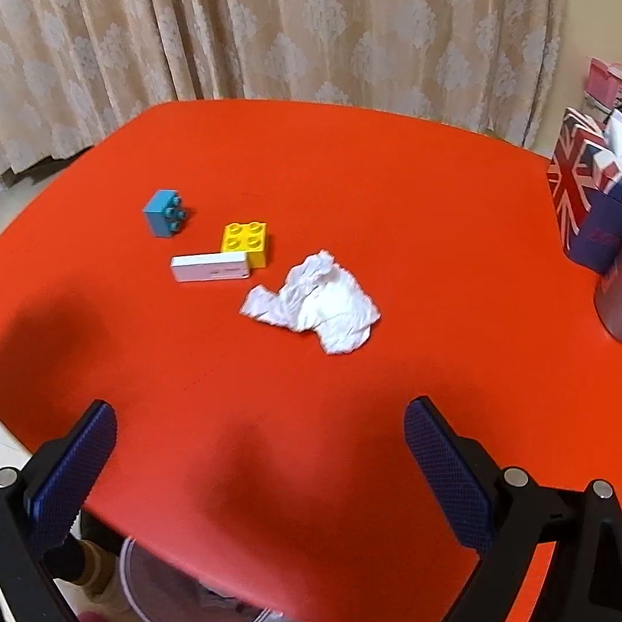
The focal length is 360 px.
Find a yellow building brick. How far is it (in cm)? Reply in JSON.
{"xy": [245, 241], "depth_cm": 26.6}
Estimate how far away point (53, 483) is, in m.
0.068
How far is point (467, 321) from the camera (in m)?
0.219
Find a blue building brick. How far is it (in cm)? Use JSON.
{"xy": [165, 214], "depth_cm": 29.3}
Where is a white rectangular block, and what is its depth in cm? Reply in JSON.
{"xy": [209, 268], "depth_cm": 26.3}
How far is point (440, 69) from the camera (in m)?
0.857
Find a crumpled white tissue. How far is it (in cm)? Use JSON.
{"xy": [317, 308], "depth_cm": 21.7}
